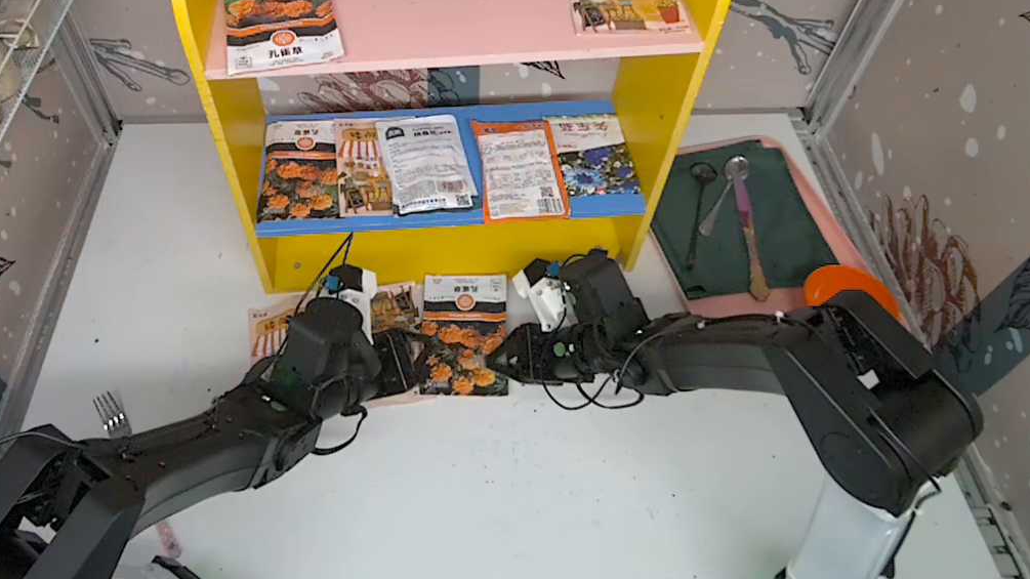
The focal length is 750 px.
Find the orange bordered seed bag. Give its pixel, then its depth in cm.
(518, 163), 98.1 cm
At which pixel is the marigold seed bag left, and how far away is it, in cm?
(280, 12), 77.2 cm
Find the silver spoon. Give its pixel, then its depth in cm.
(737, 166), 113.9 cm
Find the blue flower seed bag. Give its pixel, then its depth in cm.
(600, 180), 95.1 cm
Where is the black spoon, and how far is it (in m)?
(703, 173), 1.142 m
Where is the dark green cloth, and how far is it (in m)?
(699, 212), 1.103 m
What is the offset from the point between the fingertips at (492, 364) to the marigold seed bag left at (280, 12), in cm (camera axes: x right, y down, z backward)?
-23.5, -40.6, 16.9
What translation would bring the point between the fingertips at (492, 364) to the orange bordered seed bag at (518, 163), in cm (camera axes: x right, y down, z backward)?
3.7, -25.4, -4.0
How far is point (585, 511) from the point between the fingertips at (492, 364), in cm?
19.8
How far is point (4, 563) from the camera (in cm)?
44.4
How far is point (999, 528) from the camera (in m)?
0.85
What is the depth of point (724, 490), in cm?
82.9
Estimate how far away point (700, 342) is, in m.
0.64
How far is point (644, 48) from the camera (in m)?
0.73
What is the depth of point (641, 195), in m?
0.94
